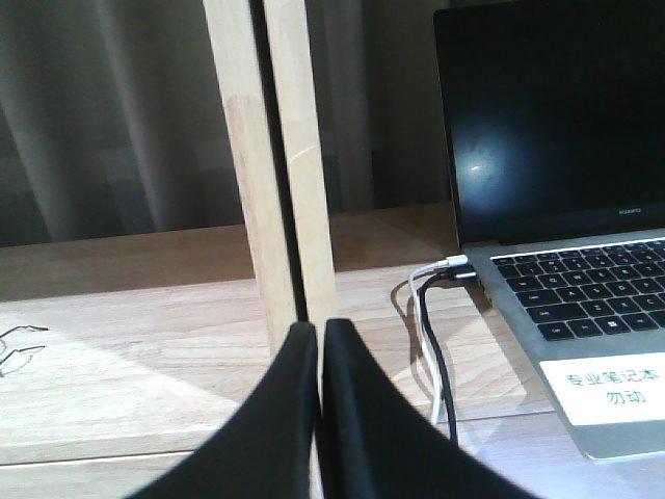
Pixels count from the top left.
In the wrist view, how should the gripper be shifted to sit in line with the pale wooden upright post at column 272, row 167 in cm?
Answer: Approximately 2.0 centimeters left and 1.3 centimeters up.
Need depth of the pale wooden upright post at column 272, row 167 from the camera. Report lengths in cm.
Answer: 23.2 centimeters.
